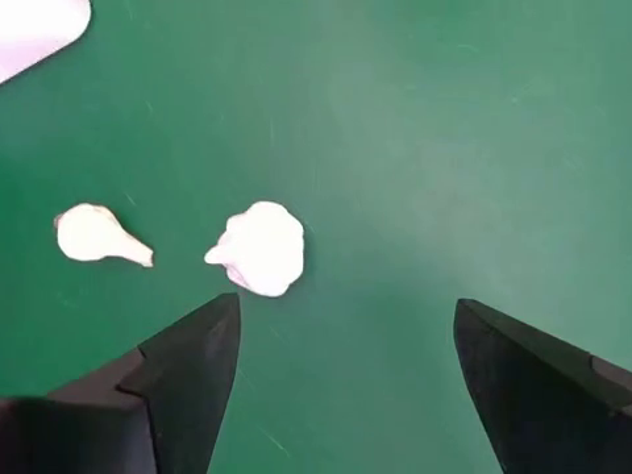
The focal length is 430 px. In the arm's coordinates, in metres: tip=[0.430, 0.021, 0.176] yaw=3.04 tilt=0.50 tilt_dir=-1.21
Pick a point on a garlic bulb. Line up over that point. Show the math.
Garlic bulb: pixel (92, 237)
Going straight down, the gripper lands at: (392, 290)
Offset right in the picture ≈ -0.198 m
Offset up in the picture ≈ 0.035 m
Picture right, in the arm's axes = (cos(yaw), sin(yaw)) = (cos(3.04), sin(3.04)) = (-0.995, 0.101)
Picture up, in the arm's axes = (-sin(yaw), cos(yaw)) = (-0.101, -0.995)
Move = offset right · picture right + offset up · picture up = -0.198 · (-0.995, 0.101) + 0.035 · (-0.101, -0.995) = (0.193, -0.055) m
Goal = tip + move = (0.430, 0.021) + (0.193, -0.055) = (0.623, -0.034) m
Length of the move = √(0.193² + (-0.055)²) = 0.201 m
Already lined up (within 0.02 m)? 0.201 ≥ 0.02, so no
